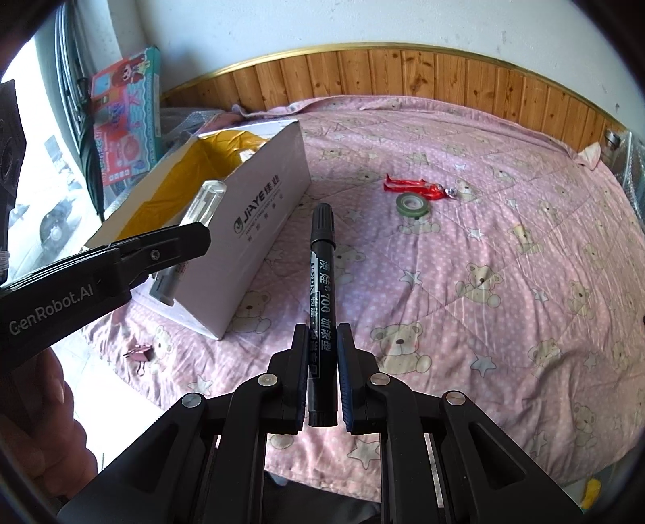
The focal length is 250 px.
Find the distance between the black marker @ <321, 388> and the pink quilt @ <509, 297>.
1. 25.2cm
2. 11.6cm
1

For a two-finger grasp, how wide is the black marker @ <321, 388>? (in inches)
0.5in

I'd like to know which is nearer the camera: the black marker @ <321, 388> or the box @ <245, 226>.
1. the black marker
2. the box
1

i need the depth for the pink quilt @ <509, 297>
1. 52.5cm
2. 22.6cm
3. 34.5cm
2

